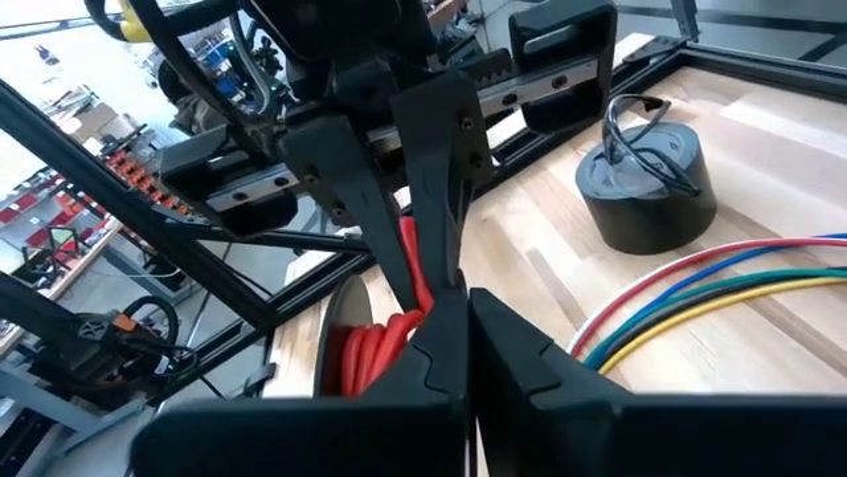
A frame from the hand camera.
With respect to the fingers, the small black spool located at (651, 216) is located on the right.
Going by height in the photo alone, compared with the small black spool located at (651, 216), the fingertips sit lower.
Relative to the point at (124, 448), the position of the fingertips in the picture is higher.
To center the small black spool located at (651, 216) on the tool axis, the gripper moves 7.2 inches to the right and 2.2 inches down.
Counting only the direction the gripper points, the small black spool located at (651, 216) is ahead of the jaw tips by 9.7 inches.
